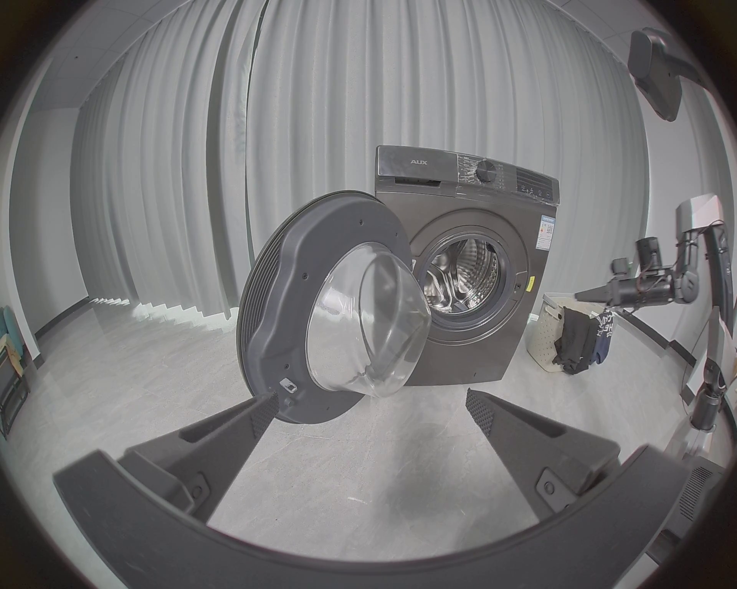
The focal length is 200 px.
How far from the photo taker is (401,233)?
0.427 metres

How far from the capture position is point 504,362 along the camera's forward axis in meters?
0.708

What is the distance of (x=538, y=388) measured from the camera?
2.287 ft

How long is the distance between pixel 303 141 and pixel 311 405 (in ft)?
3.837

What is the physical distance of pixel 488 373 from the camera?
73.5cm

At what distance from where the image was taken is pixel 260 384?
0.733 ft

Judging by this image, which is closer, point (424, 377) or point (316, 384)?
point (316, 384)

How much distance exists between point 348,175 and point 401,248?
745mm

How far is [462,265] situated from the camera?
0.847 meters

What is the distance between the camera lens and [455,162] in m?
0.443

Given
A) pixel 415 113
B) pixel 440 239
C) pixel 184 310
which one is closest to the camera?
pixel 440 239

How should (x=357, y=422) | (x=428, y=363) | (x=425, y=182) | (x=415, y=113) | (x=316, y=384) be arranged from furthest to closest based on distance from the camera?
(x=415, y=113) → (x=428, y=363) → (x=357, y=422) → (x=425, y=182) → (x=316, y=384)

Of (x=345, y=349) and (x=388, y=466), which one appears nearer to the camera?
(x=345, y=349)

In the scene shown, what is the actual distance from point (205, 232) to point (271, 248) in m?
1.062

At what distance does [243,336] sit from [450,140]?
121.4 centimetres

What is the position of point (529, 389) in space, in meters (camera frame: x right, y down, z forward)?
(0.740, 0.437, 0.702)

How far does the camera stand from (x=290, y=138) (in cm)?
83.6

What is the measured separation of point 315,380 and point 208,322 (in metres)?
1.333

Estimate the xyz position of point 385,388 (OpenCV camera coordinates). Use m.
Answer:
(0.027, 0.147, 0.295)

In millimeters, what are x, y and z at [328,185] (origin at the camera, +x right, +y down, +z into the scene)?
(-209, -577, 961)

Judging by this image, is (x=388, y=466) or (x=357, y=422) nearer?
(x=388, y=466)

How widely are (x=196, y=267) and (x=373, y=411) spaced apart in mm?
1234

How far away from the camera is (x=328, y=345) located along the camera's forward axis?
27.1cm
